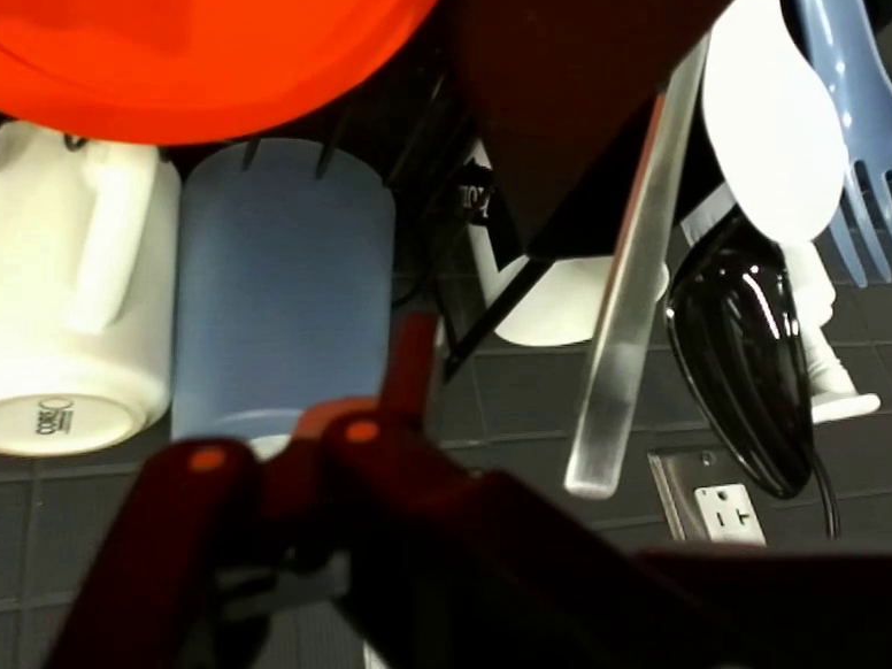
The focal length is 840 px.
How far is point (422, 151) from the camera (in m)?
0.371
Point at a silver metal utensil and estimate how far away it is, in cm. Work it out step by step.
Position in the image: (623, 328)
Endpoints: (587, 498), (677, 67)
Size in pixels = √((677 - 587)² + (498 - 67)²) = 440 px
Real size ≈ 9.6 cm
Depth = focal length · real size / size in pixels = 840 · 9.6 / 440 = 18.3 cm
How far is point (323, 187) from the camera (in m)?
0.318
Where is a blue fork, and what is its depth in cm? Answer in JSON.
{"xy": [843, 55], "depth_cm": 20.0}
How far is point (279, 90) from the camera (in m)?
0.252
